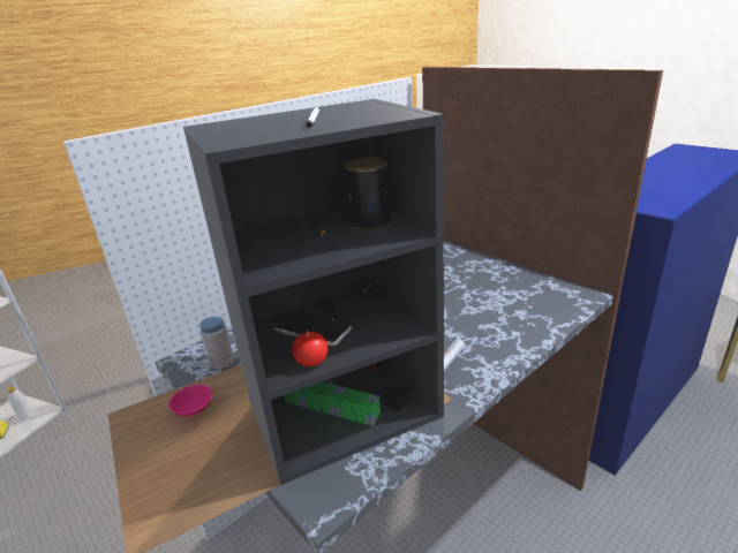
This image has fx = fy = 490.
Q: What's the 3D distance the jar near 216,342 to the bowl near 190,400 (mm)? Return JSON.
A: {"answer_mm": 139}
Q: Estimate the distance from the camera to the spot at 383,532. I need it in mm. Return JSON.
A: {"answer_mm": 1627}
Q: What is the depth value of the phone near 313,323 (mm)? Return JSON.
A: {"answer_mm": 940}
